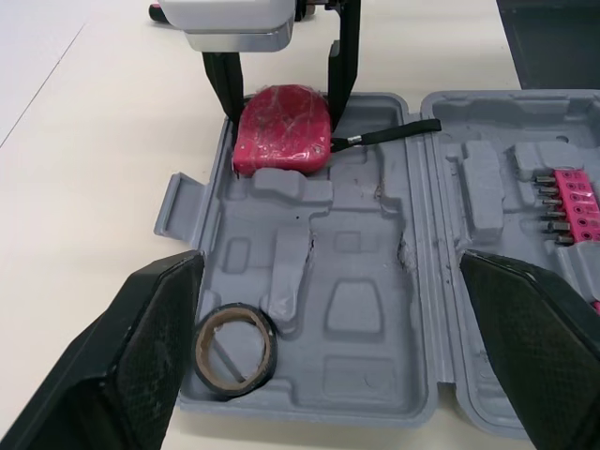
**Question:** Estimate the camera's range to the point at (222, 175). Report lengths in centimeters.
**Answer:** 22.2 centimeters

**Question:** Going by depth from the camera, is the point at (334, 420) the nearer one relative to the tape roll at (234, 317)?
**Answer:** Yep

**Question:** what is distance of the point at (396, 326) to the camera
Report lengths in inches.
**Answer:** 7.0 inches

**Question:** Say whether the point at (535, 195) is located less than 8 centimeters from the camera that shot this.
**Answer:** Nope

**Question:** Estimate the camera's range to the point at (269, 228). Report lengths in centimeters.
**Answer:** 21.0 centimeters

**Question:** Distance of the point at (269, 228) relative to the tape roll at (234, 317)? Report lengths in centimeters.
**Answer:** 5.4 centimeters

